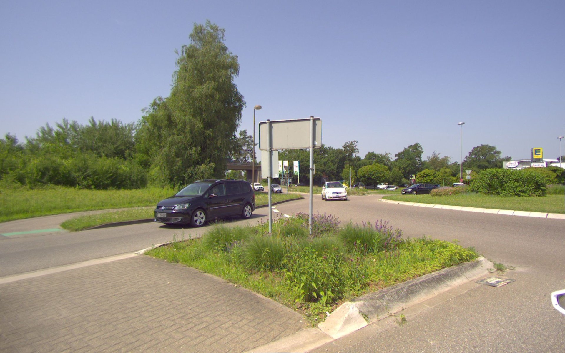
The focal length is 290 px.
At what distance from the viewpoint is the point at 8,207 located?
550 inches

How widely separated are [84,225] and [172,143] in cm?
2117

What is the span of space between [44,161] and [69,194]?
5.17 metres

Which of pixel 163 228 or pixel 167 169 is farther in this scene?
pixel 167 169

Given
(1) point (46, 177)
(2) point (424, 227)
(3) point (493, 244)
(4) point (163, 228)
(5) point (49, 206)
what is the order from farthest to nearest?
1. (1) point (46, 177)
2. (5) point (49, 206)
3. (4) point (163, 228)
4. (2) point (424, 227)
5. (3) point (493, 244)

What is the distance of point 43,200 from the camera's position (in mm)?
16778

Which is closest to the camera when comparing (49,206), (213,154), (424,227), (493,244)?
(493,244)

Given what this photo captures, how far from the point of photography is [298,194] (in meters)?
29.5

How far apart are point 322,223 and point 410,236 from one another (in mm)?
2323

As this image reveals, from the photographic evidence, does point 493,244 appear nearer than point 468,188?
Yes

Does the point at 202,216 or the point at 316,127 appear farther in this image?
the point at 202,216

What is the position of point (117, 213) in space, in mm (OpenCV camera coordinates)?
(-7683, 1515, 13287)

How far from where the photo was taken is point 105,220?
34.9ft

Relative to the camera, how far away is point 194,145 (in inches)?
1218

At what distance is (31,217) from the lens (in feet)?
44.5

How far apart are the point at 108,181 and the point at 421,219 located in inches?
1026

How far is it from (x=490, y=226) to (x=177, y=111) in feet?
97.3

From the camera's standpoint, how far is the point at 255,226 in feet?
29.5

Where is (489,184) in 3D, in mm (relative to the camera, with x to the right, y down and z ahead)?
(13014, 355, 18418)

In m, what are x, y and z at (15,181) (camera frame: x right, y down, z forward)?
(-19.32, 0.16, 20.76)

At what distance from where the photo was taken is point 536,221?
29.5ft

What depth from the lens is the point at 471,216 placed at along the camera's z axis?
1042cm

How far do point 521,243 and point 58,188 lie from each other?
87.2 ft
